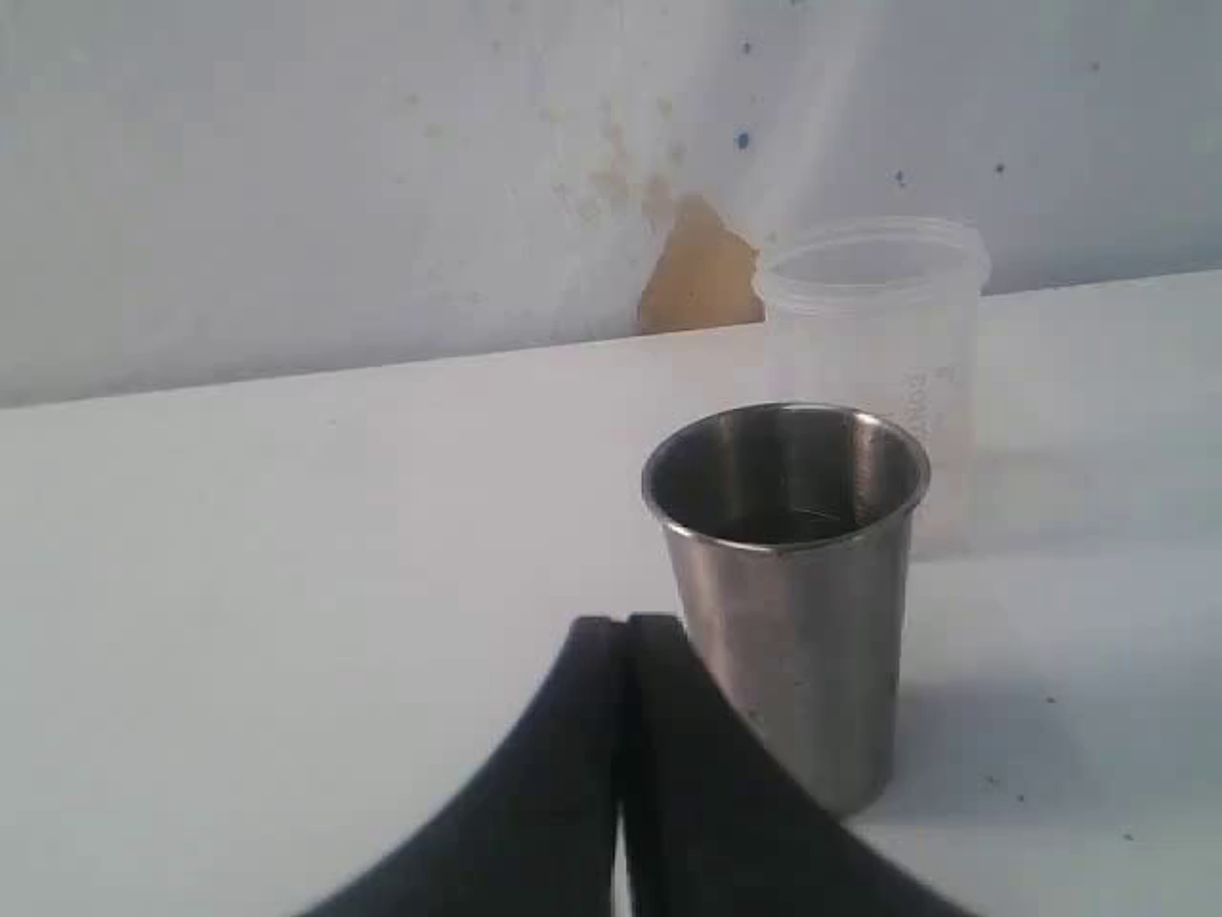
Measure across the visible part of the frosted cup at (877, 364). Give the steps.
True span: about 9.3 cm
Edge pixels: (767, 353), (972, 375)
Apparent span = sqrt((972 - 767)^2 + (375 - 353)^2) = 206 px
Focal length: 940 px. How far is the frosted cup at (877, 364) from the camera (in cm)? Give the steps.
Depth = focal length * true span / apparent span = 940 * 9.3 / 206 = 42.4 cm
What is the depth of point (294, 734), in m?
0.405
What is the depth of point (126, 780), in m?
0.395
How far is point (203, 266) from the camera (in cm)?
75.5
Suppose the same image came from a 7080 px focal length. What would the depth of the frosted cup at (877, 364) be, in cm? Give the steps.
Depth = focal length * true span / apparent span = 7080 * 9.3 / 206 = 319.6 cm
